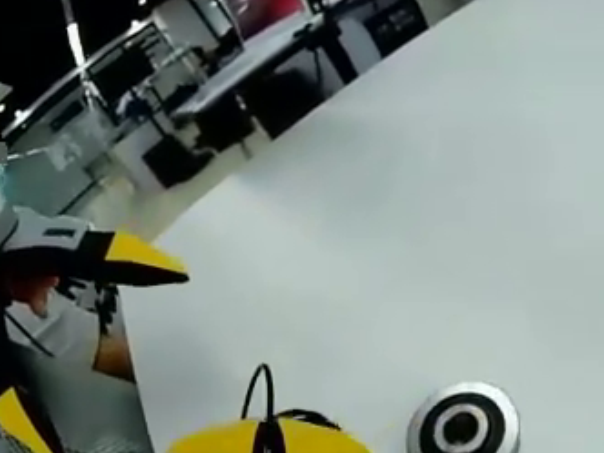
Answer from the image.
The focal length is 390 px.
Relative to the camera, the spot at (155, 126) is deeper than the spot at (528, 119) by 2.60 meters.
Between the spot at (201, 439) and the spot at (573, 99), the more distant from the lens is the spot at (573, 99).
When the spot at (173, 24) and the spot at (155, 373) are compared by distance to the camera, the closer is the spot at (155, 373).
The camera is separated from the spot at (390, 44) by 1.68 meters.
